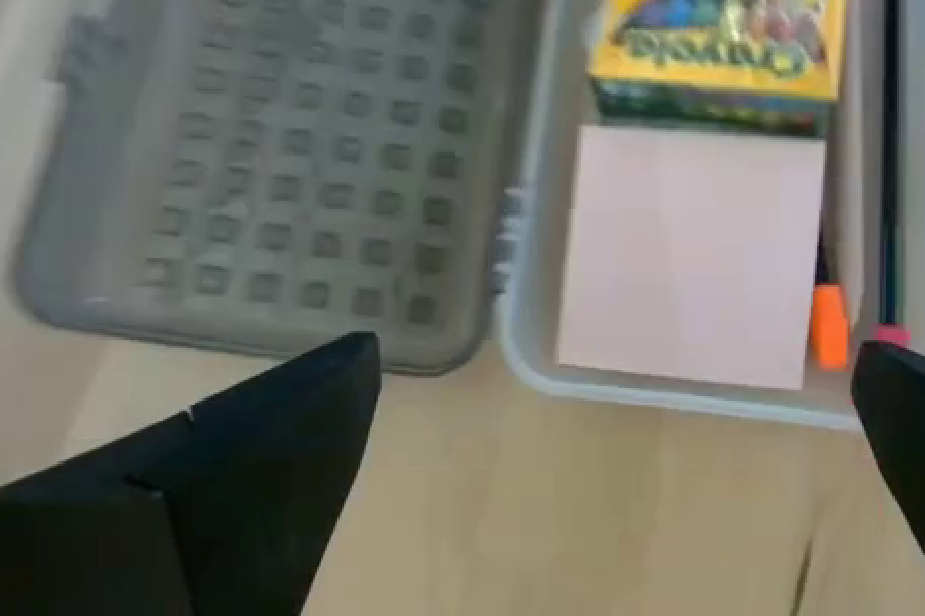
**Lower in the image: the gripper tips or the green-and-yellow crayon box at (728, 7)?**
The gripper tips

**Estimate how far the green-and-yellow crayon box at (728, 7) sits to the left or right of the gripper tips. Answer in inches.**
Right: 1.4 in

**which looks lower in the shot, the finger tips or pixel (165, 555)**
Pixel (165, 555)

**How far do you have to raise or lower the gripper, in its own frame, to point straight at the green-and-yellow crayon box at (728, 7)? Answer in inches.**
Up: 2.3 in

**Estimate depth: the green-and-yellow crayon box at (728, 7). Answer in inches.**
Approx. 7.1 in

